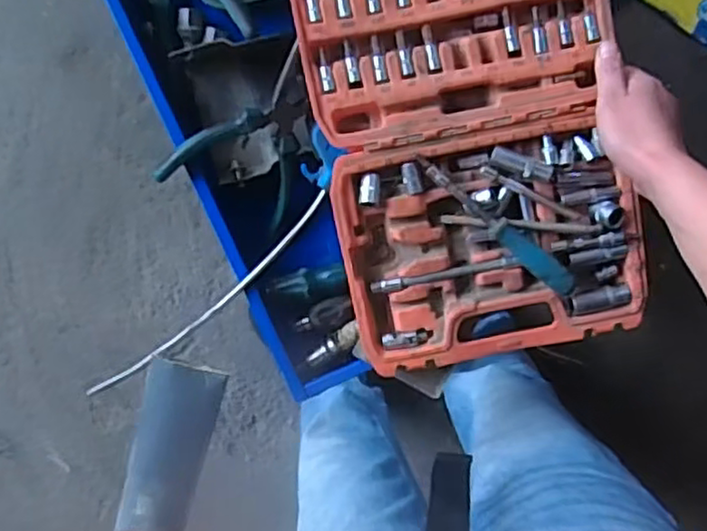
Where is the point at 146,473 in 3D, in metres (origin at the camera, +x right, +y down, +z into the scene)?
(-0.135, 0.136, 0.453)

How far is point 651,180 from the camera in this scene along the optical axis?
0.455 meters

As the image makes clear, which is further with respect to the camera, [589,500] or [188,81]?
[188,81]

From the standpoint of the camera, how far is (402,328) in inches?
22.77

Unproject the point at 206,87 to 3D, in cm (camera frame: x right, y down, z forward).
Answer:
(-13.2, -16.2, 62.9)

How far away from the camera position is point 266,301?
637 mm

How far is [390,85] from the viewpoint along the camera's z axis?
1.778 feet

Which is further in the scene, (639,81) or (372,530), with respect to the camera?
(372,530)

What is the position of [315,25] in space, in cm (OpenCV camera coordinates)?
(-2.9, -18.9, 54.2)

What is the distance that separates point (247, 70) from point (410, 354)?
0.957 ft

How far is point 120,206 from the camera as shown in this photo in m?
1.296

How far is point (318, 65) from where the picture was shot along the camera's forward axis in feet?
1.794

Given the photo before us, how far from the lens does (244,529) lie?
1355 millimetres

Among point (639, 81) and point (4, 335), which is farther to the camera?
point (4, 335)

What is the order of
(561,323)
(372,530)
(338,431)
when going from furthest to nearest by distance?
(338,431)
(372,530)
(561,323)

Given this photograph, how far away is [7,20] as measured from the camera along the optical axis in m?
1.258

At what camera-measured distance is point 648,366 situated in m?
1.114

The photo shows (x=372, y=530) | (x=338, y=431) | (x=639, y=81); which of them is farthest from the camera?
(x=338, y=431)

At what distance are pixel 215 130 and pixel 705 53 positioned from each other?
0.958 meters

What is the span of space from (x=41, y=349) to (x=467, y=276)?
103.0cm

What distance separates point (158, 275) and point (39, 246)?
0.229 meters

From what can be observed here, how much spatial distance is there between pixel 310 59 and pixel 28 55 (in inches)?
36.90

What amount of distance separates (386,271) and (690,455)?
76.4 cm
